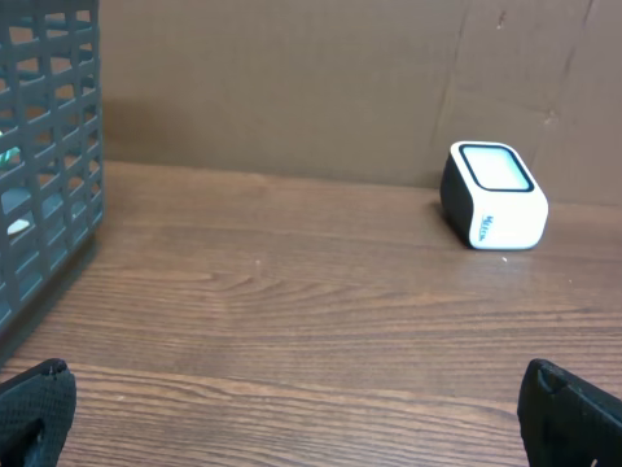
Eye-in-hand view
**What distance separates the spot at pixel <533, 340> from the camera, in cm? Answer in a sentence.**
The z-distance from the camera to the spot at pixel <533, 340> is 36.6 cm.

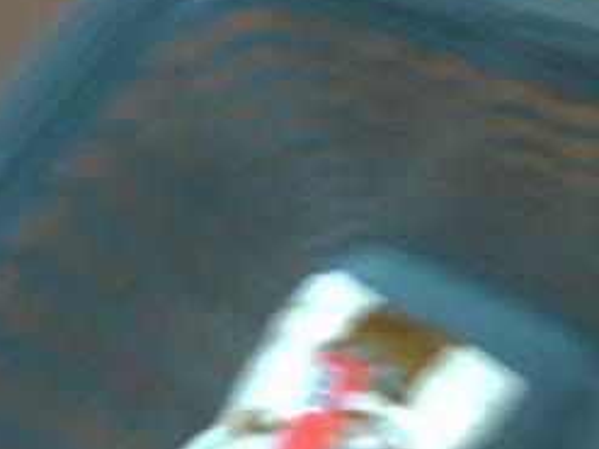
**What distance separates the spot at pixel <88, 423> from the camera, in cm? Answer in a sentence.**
The z-distance from the camera to the spot at pixel <88, 423> is 43.7 cm.

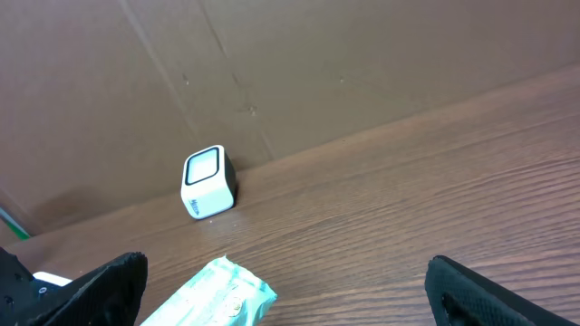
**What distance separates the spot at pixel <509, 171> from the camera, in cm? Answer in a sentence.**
The z-distance from the camera to the spot at pixel <509, 171> is 35.0 cm.

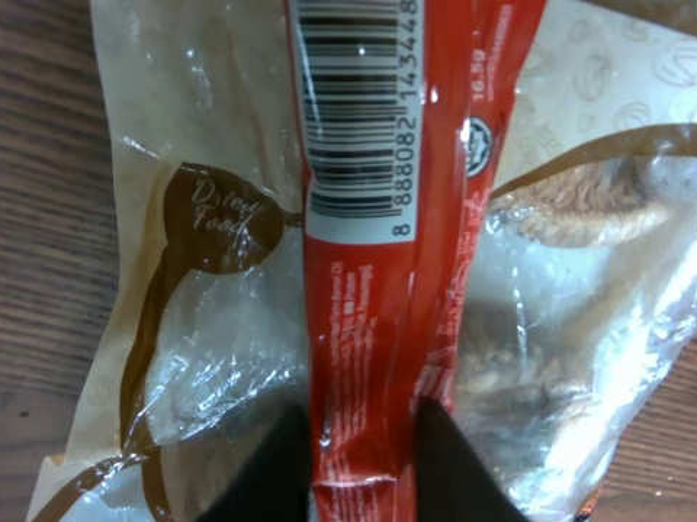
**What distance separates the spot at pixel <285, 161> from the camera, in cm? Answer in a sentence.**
The z-distance from the camera to the spot at pixel <285, 161> is 8.6 cm.

